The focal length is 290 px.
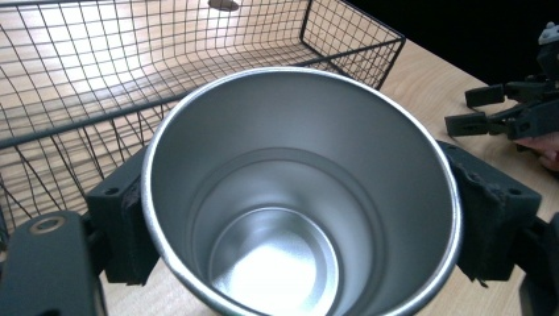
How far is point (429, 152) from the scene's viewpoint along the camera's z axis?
79mm

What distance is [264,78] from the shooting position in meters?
0.087

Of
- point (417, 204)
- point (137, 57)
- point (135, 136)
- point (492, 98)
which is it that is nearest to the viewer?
point (417, 204)

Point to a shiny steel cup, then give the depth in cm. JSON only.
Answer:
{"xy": [299, 198], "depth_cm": 11.9}

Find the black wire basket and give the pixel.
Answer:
(133,86)

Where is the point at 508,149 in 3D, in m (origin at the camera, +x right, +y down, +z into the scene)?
(0.273, -0.011, 0.339)

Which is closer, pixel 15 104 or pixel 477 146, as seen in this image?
pixel 15 104

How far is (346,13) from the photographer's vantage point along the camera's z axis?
52.8 centimetres

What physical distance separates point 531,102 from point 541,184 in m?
0.092

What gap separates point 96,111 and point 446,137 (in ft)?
1.222

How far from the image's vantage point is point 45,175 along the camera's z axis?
0.210 m

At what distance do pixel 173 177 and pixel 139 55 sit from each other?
0.302 meters

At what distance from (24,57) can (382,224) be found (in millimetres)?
373

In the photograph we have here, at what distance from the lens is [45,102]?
259 mm

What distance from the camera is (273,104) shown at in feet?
0.310

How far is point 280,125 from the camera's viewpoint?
100 millimetres

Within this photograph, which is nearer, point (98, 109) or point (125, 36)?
point (98, 109)

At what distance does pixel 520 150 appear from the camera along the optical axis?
0.319 metres

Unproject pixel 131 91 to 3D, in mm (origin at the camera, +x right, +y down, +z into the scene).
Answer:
(-149, -67, 285)
